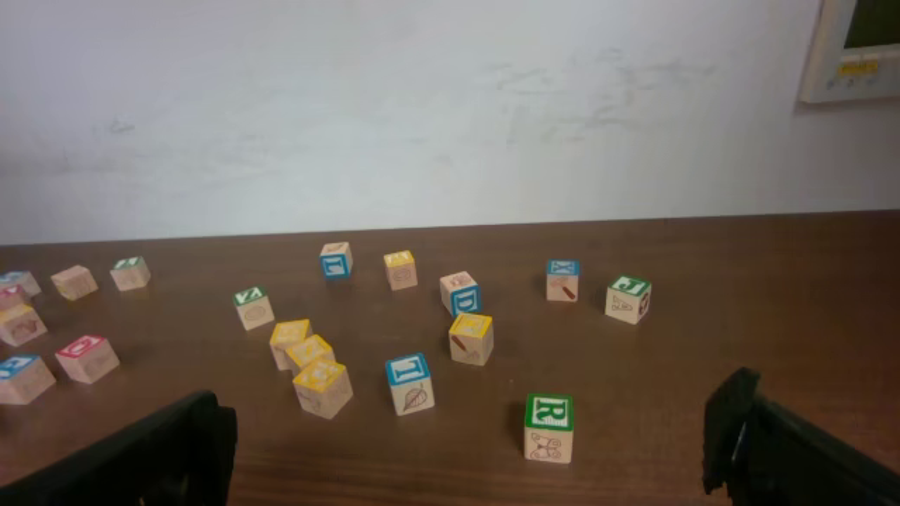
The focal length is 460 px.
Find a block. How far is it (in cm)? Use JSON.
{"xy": [549, 408], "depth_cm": 30.0}
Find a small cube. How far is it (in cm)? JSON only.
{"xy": [89, 359], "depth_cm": 41.1}
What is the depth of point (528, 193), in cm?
61.2
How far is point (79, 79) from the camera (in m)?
0.611
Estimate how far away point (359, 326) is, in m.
0.453
